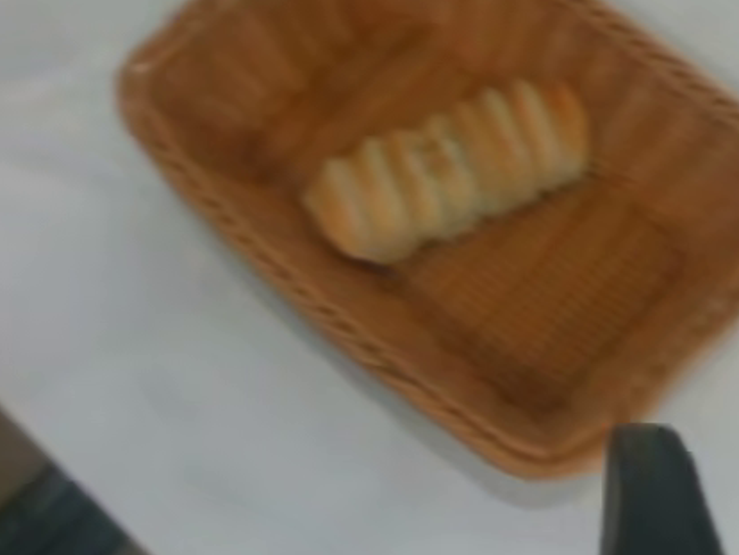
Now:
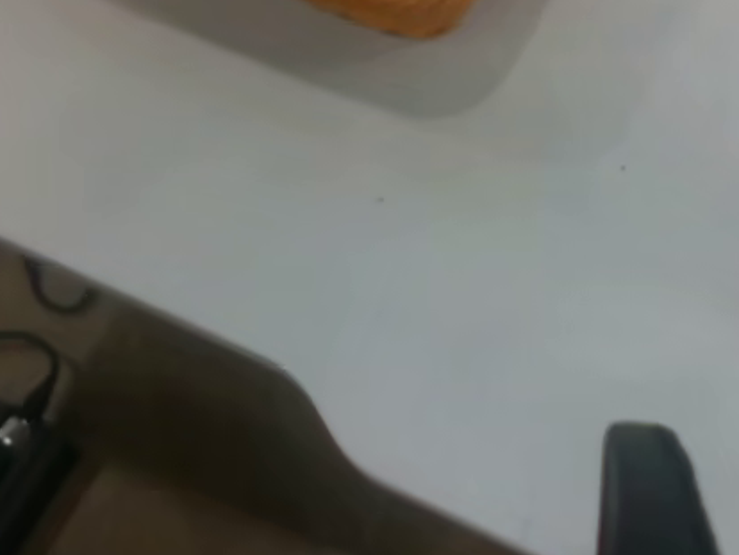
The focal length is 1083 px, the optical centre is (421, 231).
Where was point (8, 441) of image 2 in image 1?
hidden
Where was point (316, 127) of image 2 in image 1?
[413, 487]
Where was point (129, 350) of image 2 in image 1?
hidden
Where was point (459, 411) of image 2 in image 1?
out of view
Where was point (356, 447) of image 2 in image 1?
out of view
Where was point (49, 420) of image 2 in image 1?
hidden
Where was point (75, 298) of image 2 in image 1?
hidden
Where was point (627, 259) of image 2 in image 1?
out of view
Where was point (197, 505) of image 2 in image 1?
out of view
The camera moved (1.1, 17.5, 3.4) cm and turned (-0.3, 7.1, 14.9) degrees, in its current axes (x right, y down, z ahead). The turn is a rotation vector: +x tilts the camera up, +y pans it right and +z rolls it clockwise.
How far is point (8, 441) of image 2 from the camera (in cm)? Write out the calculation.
Same point in image 1: hidden, so can't triangulate
Estimated depth ≈ 124.0 cm
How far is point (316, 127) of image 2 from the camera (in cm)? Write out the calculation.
Same point in image 1: (413, 487)
Lens distortion: small
Corrected for the turn = (413, 487) rotated by (0.3, -7.1, -14.9) degrees = (346, 493)
Shift in y = 493 - 127 = 366 px
Pixels from centre = 493 - 231 = 262 px
Depth = (focal length * move down - pixels from centre * move ahead) / shift = (1083 * 17.5 - 262 * 3.4) / 366 = (18952.5 - 890.8) / 366 = 18061.7 / 366 = 49.3 cm
